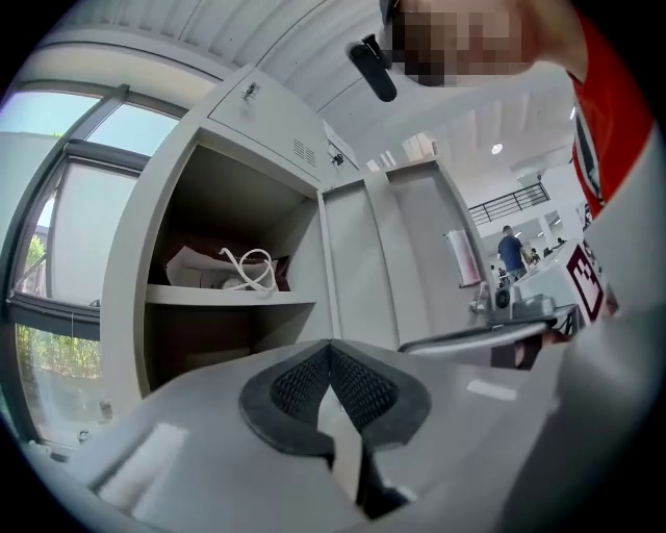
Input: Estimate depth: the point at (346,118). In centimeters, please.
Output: 128.4
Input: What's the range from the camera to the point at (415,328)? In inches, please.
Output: 8.1
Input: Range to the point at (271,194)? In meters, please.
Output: 0.316
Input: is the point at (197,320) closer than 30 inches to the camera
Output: Yes
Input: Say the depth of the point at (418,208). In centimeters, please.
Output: 25.2
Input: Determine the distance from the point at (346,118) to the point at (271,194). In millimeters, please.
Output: 1706
